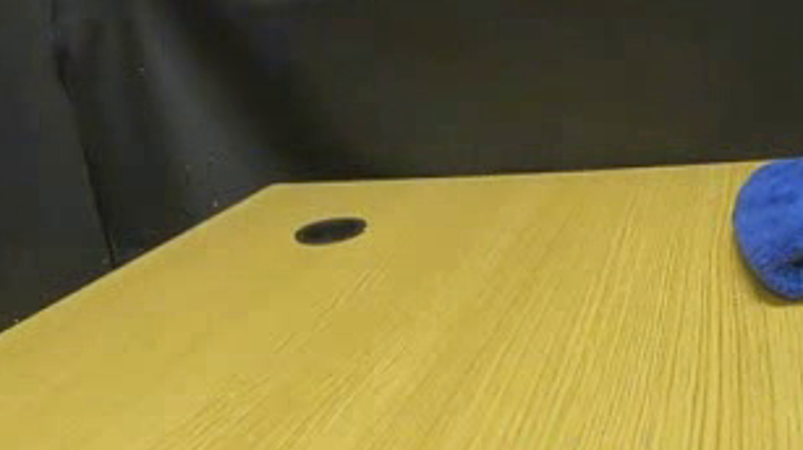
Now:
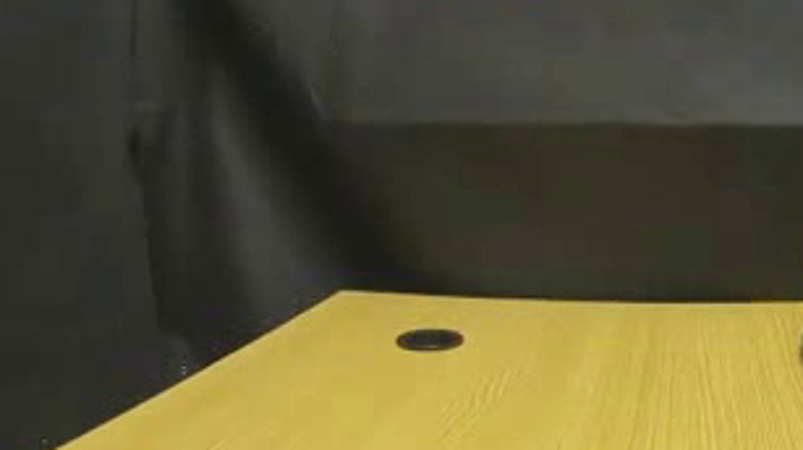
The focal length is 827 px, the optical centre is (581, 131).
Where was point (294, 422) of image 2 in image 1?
[146, 326]
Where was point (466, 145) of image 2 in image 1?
[378, 17]
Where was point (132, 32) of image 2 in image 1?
out of view
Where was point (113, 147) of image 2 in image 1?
[44, 67]
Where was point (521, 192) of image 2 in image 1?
[440, 61]
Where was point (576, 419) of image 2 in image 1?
[438, 310]
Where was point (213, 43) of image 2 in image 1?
out of view
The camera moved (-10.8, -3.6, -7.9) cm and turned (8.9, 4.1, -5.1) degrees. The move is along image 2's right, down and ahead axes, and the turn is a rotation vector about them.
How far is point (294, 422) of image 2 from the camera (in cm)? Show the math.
Same point in image 1: (146, 326)
Lens distortion: too large to triangulate
Depth ~ 43.0 cm
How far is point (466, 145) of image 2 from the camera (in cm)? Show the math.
Same point in image 1: (378, 17)
Lens distortion: too large to triangulate
Depth ~ 74.6 cm
